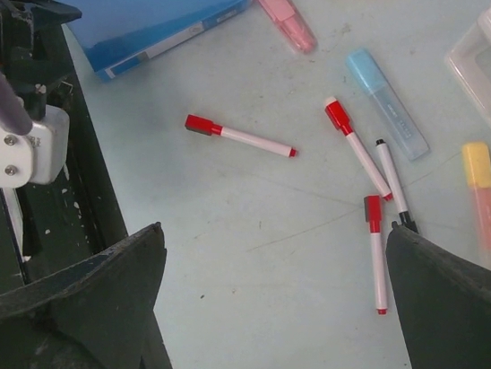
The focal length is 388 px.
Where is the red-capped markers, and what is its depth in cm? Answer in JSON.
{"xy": [239, 137], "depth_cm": 36.0}
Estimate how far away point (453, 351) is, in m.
0.092
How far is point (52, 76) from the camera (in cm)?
32.1
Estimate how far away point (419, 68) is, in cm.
38.8
